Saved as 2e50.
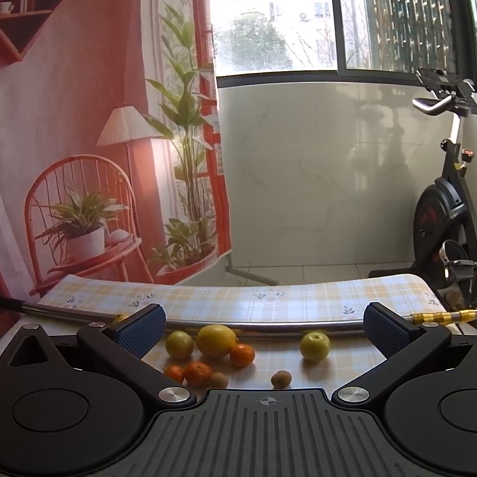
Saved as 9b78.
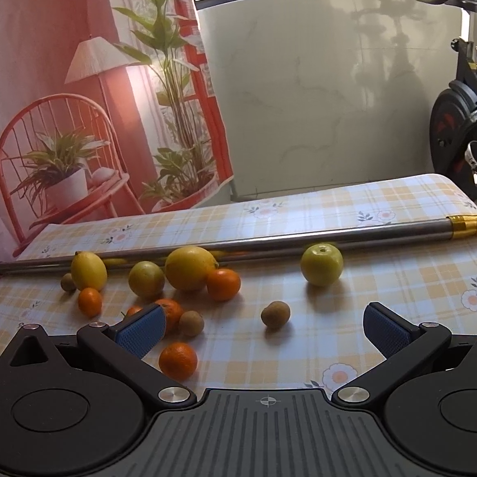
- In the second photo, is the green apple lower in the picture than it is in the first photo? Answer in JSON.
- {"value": "no"}
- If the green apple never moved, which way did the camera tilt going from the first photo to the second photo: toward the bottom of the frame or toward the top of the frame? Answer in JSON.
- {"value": "toward the bottom of the frame"}
